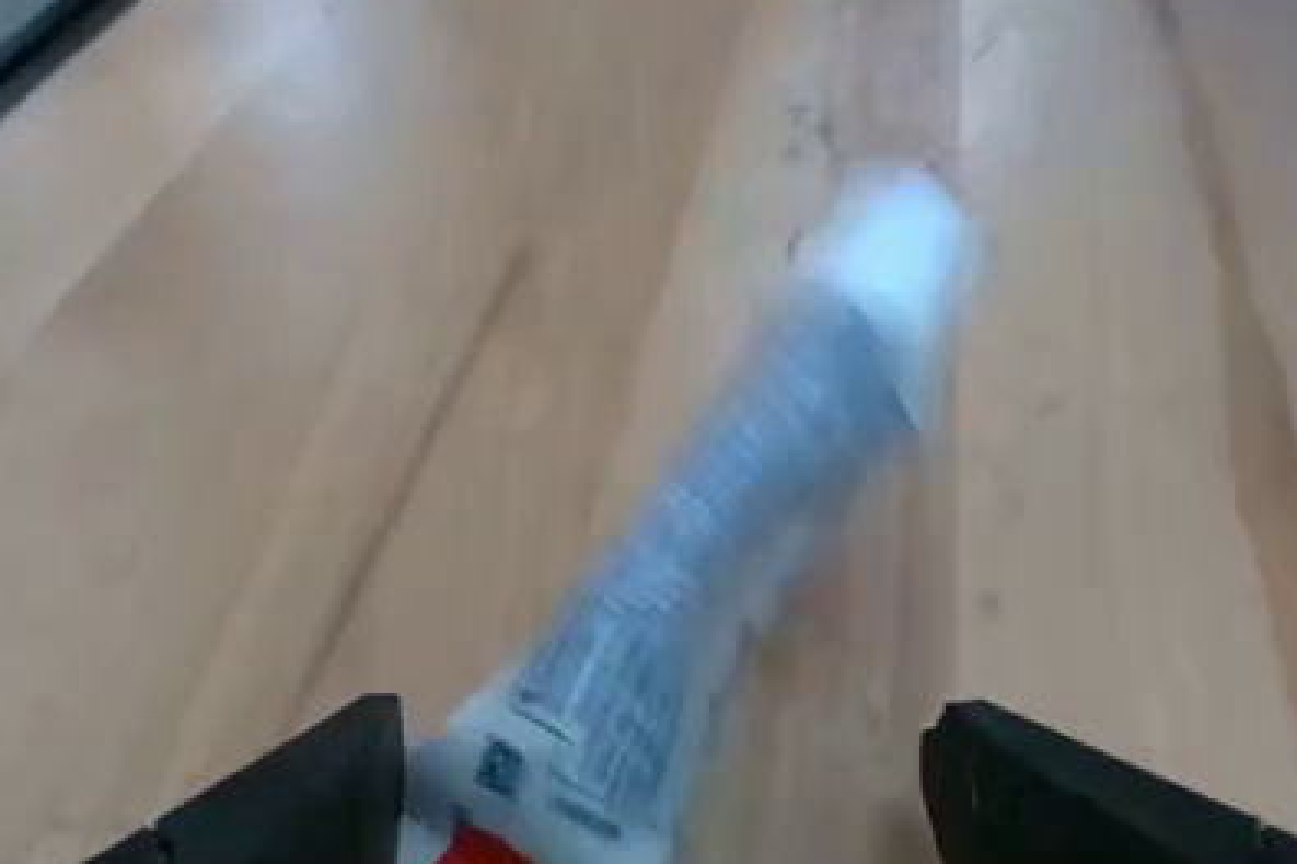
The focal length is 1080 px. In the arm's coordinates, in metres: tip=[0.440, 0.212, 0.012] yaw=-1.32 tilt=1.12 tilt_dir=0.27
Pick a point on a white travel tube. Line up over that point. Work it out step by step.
White travel tube: pixel (701, 599)
Spot straight below the gripper: (666, 742)
Gap right in the image: about 0.004 m
Gap up in the image: about 0.015 m
Image right, in the arm's axes = (cos(yaw), sin(yaw)) = (cos(-1.32), sin(-1.32)) = (0.248, -0.969)
Image up, in the arm's axes = (-sin(yaw), cos(yaw)) = (0.969, 0.248)
Move = gap right * image right + gap up * image up = 0.004 * (0.248, -0.969) + 0.015 * (0.969, 0.248) = (0.016, 0.000) m
New position = tip + move = (0.440, 0.212) + (0.016, 0.000) = (0.456, 0.212) m
Length of the move = sqrt(0.016^2 + 0.000^2) = 0.016 m
Lined up already (within 0.02 m)? 0.016 < 0.02, so yes
